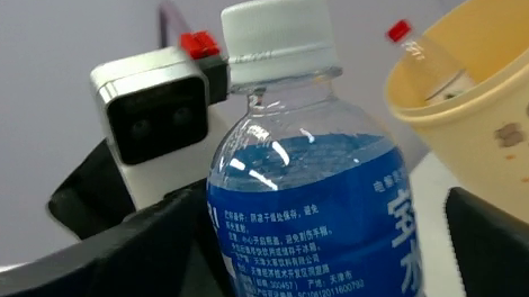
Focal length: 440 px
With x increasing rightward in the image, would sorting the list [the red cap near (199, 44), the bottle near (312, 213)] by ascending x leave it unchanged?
yes
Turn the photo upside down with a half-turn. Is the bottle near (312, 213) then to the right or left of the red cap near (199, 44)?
left
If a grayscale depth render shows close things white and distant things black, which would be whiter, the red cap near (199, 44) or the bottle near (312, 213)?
the bottle
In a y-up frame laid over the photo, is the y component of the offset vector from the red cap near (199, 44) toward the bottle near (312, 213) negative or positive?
negative
